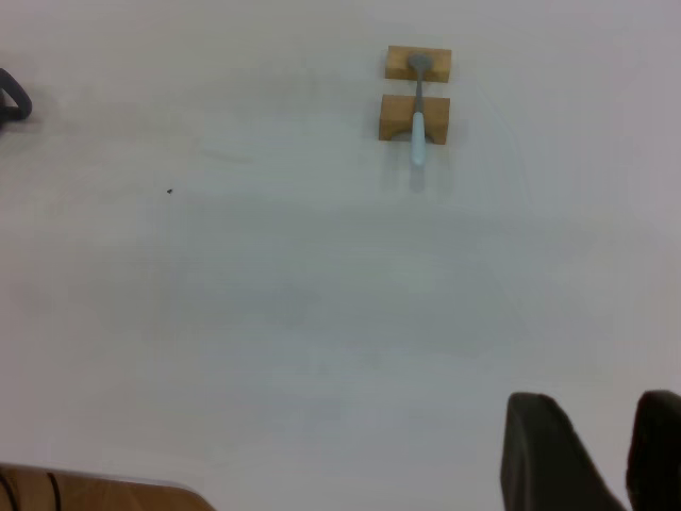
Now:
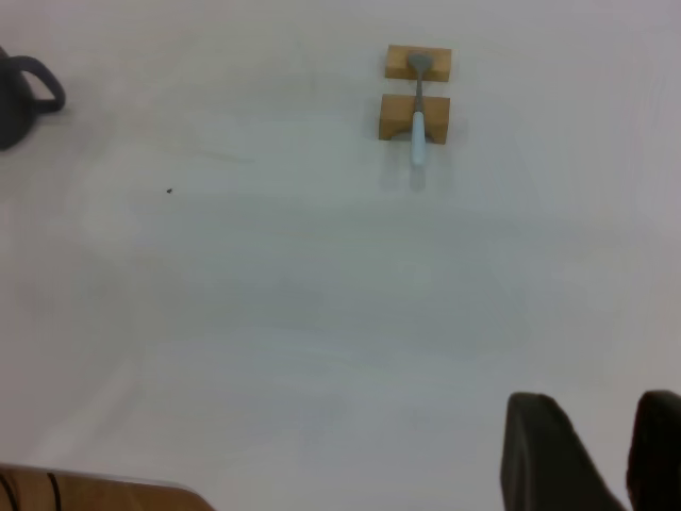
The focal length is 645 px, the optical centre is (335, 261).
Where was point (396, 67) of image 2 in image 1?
[396, 68]
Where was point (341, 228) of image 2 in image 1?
[341, 228]
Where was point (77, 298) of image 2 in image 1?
[77, 298]
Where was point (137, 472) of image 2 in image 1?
[137, 471]
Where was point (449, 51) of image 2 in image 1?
[449, 52]
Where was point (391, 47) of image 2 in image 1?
[391, 48]
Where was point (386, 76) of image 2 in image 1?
[386, 76]
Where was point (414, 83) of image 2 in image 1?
[414, 84]
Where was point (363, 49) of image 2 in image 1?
[363, 50]
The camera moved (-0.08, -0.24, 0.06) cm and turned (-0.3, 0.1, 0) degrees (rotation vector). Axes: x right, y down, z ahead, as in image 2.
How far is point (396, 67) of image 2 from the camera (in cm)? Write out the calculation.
In image 1: (396, 68)
Lens distortion: small
Without the rotation = (396, 68) rotated by (0.3, -0.1, 0) degrees = (395, 64)
Disparity in y = 64 - 67 = -3 px, too small to triangulate
Depth ≈ 61.7 cm
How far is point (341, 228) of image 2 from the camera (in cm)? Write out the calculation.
In image 1: (341, 228)
Lens distortion: small
Without the rotation = (341, 228) rotated by (0.3, -0.1, 0) degrees = (340, 225)
Disparity in y = 225 - 228 = -3 px, too small to triangulate
Depth ≈ 54.5 cm
